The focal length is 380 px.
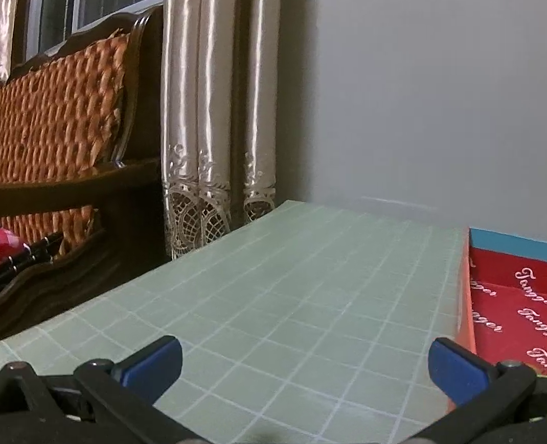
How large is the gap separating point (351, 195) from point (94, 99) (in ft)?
1.829

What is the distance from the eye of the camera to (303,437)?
0.599 ft

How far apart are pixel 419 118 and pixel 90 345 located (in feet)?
1.796

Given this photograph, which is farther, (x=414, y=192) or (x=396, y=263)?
(x=414, y=192)

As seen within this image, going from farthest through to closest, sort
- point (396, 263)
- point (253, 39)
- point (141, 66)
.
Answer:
point (141, 66) > point (253, 39) > point (396, 263)

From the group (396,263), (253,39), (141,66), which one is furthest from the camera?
(141,66)

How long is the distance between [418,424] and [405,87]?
522 mm

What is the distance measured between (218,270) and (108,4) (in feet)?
4.359

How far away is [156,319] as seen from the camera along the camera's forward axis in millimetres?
294

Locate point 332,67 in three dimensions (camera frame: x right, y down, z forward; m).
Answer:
(0.096, -0.270, 0.619)

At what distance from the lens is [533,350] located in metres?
0.236

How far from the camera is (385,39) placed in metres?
0.558

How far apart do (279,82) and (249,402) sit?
594 mm

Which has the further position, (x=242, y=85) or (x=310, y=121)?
(x=310, y=121)

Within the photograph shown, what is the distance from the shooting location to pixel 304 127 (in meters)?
0.672

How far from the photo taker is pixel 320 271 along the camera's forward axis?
1.269 ft

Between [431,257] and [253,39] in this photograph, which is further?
[253,39]

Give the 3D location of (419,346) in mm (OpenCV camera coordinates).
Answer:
(108, 92, 258)

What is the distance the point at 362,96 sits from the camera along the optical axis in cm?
60.4

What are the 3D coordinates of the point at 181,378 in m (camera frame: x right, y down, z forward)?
(-0.062, 0.100, 0.229)

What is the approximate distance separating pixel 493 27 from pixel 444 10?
83 mm

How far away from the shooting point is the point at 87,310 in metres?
0.300

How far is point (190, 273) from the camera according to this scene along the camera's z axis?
0.377 meters
